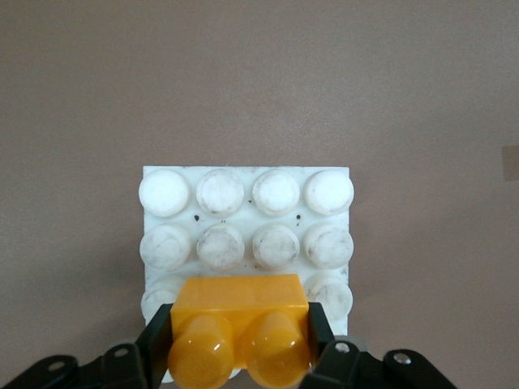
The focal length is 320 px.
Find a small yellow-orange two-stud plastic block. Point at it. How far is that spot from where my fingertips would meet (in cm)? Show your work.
Where the fingertips would meet: pixel (242, 316), depth ≈ 16.4 cm
Small yellow-orange two-stud plastic block: pixel (231, 322), depth ≈ 14.0 cm
Ahead = object depth − fingertip depth = 14.0 − 16.4 = -2.4 cm
Right of the fingertips ≈ -0.3 cm
Down from the fingertips ≈ -0.7 cm
Distance = √(ahead² + right² + down²) = √((-2.4)² + (-0.3)² + (-0.7)²) = 2.5 cm
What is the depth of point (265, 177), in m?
0.17
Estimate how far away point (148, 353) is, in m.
0.12
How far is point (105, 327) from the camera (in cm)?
19.6
